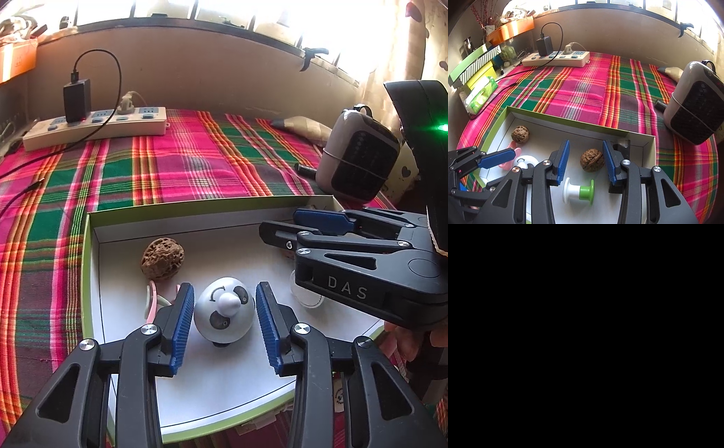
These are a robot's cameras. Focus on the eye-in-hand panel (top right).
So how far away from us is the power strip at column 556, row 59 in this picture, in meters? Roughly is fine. Approximately 0.28 meters.
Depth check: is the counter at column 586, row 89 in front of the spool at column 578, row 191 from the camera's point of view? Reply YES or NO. NO.
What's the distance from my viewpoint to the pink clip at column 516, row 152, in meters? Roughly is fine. Approximately 0.13 meters.
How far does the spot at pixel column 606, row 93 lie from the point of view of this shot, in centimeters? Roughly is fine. Approximately 21 centimeters.
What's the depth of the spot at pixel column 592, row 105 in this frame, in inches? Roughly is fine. Approximately 8 inches.
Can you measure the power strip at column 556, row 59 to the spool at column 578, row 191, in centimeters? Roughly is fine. Approximately 33 centimeters.
